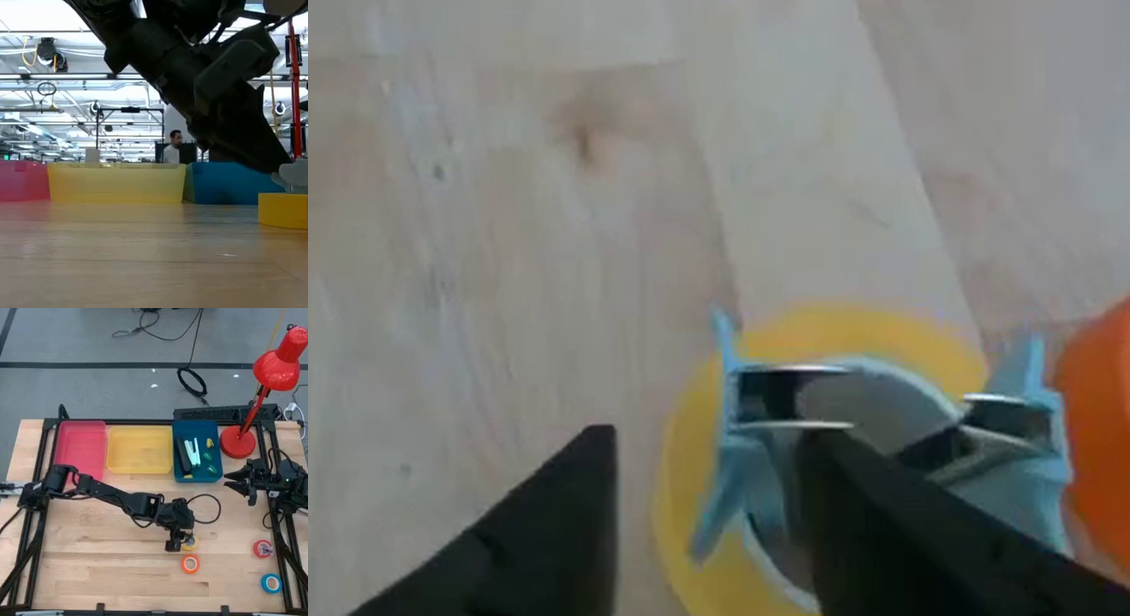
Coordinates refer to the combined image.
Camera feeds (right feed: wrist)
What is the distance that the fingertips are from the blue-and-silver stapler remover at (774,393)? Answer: It measures 1.8 centimetres.
